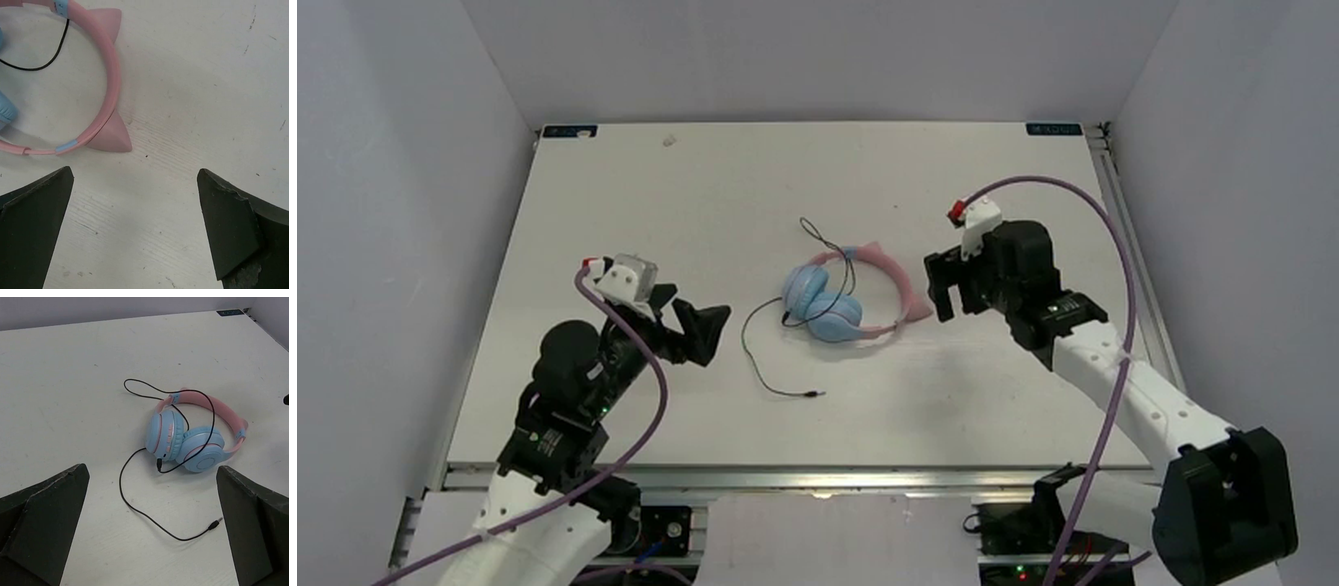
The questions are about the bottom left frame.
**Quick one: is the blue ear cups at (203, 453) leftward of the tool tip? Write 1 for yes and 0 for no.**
0

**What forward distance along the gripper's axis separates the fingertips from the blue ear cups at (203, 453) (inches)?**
5.7 inches.

